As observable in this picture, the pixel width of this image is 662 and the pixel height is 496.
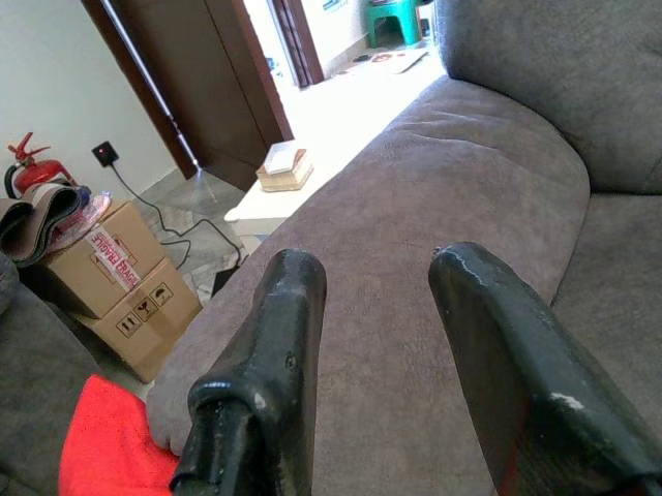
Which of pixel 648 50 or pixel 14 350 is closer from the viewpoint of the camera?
pixel 648 50

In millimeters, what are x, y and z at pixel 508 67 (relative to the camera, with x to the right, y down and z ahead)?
(232, -227, 537)

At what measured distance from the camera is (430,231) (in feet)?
1.242

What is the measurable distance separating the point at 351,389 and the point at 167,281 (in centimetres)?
92.8

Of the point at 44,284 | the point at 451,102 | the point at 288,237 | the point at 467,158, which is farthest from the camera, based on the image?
the point at 44,284

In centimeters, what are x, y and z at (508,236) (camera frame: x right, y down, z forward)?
(17.2, -0.6, 40.0)

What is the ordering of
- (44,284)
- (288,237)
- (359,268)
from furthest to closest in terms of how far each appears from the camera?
(44,284)
(288,237)
(359,268)

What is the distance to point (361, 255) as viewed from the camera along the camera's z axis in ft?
1.180

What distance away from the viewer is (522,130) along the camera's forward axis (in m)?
0.516

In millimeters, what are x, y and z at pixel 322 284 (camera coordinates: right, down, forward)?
(-2, 10, 94)

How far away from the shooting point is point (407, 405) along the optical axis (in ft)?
0.931

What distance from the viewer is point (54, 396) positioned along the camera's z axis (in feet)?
2.536

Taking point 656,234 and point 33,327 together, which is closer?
point 656,234

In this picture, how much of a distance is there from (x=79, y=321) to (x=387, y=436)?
3.175 feet

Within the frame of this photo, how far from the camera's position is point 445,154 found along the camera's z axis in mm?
470

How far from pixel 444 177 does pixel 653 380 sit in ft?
0.823

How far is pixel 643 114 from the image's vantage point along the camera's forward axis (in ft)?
1.563

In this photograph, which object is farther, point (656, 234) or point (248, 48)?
point (248, 48)

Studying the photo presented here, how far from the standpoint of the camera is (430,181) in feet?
1.414

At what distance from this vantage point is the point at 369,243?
0.369 metres

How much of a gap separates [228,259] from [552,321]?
55.34 inches

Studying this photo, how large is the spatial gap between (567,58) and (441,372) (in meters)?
0.420

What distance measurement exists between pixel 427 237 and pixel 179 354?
236 mm
